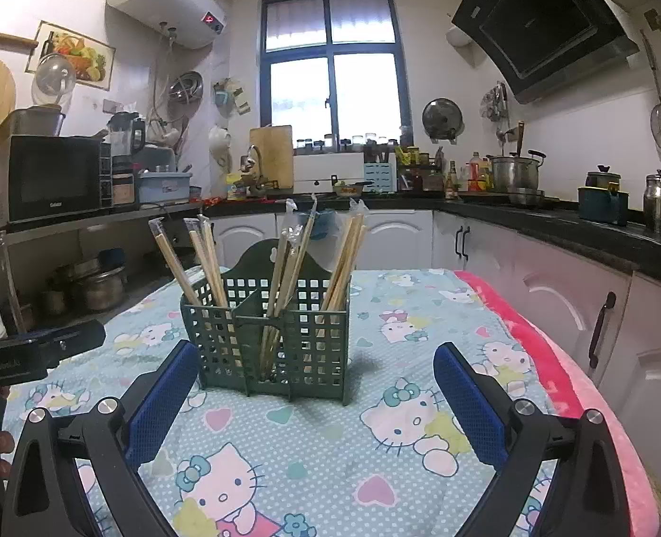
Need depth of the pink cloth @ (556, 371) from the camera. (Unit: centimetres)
27.5

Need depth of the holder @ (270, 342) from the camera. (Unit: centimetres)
28.9

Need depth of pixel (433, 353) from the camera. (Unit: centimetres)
36.5

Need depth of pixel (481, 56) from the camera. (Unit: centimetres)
145.9

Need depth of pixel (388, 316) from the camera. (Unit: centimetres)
49.0

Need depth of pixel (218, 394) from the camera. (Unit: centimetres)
29.3

